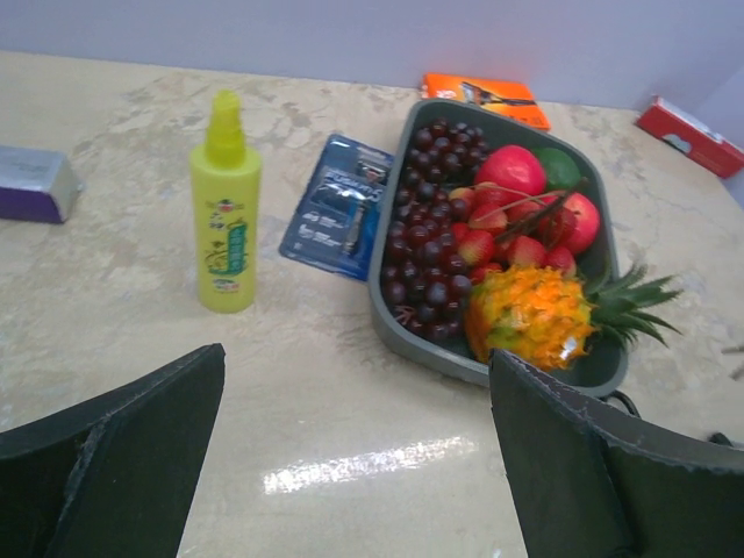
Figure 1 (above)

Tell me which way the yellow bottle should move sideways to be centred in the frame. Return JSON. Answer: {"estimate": "right"}
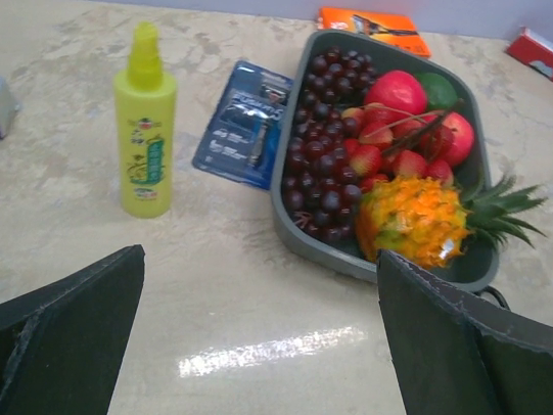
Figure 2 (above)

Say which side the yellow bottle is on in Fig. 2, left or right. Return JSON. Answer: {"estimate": "left"}
